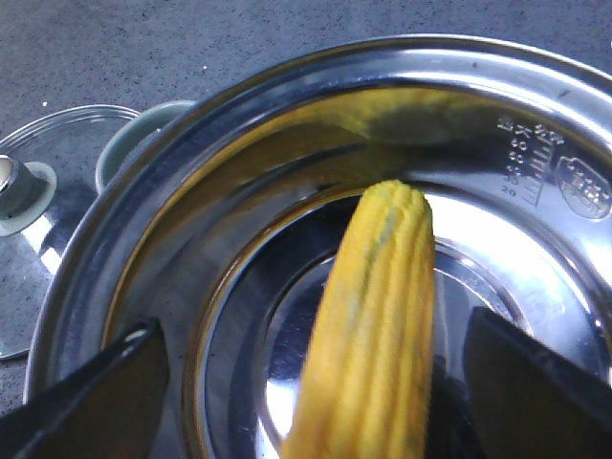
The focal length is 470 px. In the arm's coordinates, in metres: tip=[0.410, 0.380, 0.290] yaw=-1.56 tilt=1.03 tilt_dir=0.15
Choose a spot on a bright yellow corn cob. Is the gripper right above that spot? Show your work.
Bright yellow corn cob: pixel (366, 373)
Spot straight below the gripper: (328, 372)
Error right in the picture ≈ 0.010 m
Error up in the picture ≈ -0.001 m
Picture right, in the arm's axes = (cos(yaw), sin(yaw)) = (cos(-1.56), sin(-1.56)) = (0.011, -1.000)
Picture up, in the arm's axes = (-sin(yaw), cos(yaw)) = (1.000, 0.011)
Move = error right · picture right + error up · picture up = 0.010 · (0.011, -1.000) + (-0.001) · (1.000, 0.011) = (-0.001, -0.010) m
Goal = tip + move = (0.410, 0.380) + (-0.001, -0.010) = (0.409, 0.370) m
Length of the move = √((-0.001)² + (-0.010)²) = 0.010 m
Lined up (within 0.02 m)? 0.010 < 0.02, so yes
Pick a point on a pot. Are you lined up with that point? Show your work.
Pot: pixel (213, 236)
Spot straight below the gripper: (328, 372)
Error right in the picture ≈ -0.059 m
Error up in the picture ≈ 0.084 m
Picture right, in the arm's axes = (cos(yaw), sin(yaw)) = (cos(-1.56), sin(-1.56)) = (0.011, -1.000)
Picture up, in the arm's axes = (-sin(yaw), cos(yaw)) = (1.000, 0.011)
Move = error right · picture right + error up · picture up = -0.059 · (0.011, -1.000) + 0.084 · (1.000, 0.011) = (0.083, 0.060) m
Goal = tip + move = (0.410, 0.380) + (0.083, 0.060) = (0.493, 0.440) m
Length of the move = √(0.083² + 0.060²) = 0.102 m
Lined up (within 0.02 m)? 0.102 ≥ 0.02, so no
